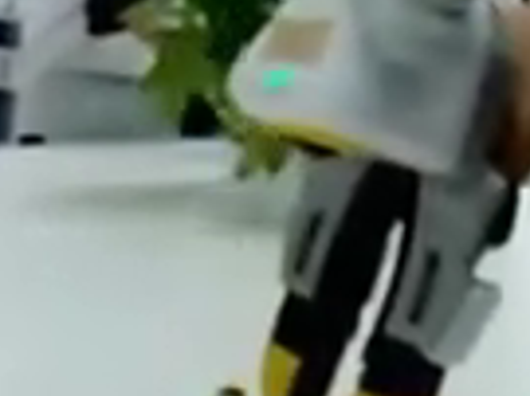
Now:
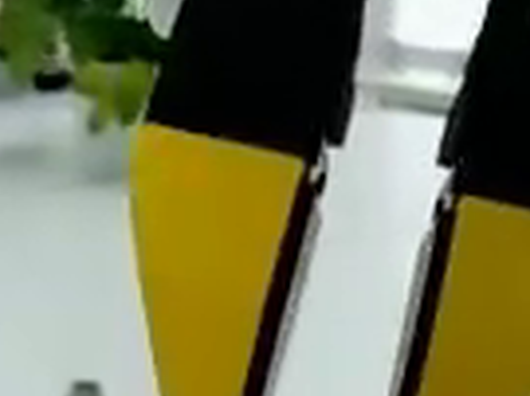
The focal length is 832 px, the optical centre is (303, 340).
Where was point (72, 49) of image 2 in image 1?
[220, 93]
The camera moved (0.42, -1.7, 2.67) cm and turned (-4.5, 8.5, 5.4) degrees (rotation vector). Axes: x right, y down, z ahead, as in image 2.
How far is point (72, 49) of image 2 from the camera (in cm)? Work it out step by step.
Match in image 1: (220, 93)
Lens distortion: too large to triangulate
Depth ~ 84.0 cm
